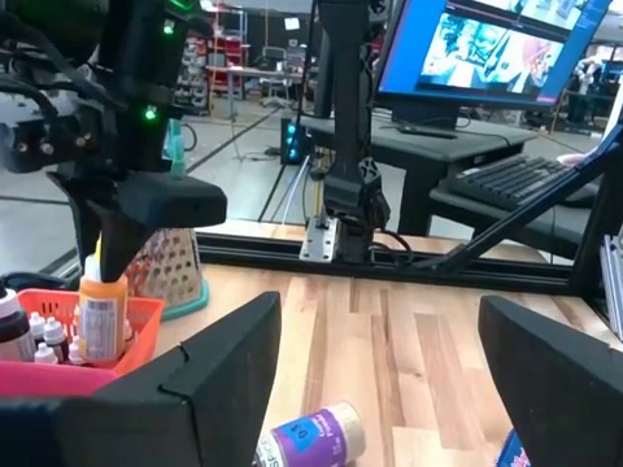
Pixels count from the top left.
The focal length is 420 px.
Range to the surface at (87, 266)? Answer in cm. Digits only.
34.7
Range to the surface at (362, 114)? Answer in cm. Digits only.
54.7
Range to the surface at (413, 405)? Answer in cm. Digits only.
41.2
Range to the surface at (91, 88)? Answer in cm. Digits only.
27.4
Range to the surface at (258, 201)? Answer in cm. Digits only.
343.1
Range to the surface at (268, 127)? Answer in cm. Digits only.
553.2
